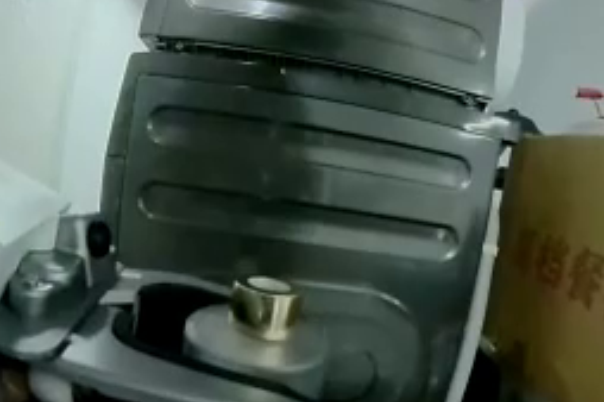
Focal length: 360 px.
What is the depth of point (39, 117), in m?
1.808
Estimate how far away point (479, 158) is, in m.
0.442
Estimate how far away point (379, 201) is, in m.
0.437
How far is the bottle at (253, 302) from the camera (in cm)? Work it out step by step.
Real size ≈ 2.8 cm
Opposite edges: (232, 297), (294, 313)
Size in the image = √((294 - 232)² + (313 - 297)²) = 64 px
Depth = focal length × real size / size in the image = 360 × 2.8 / 64 = 15.7 cm
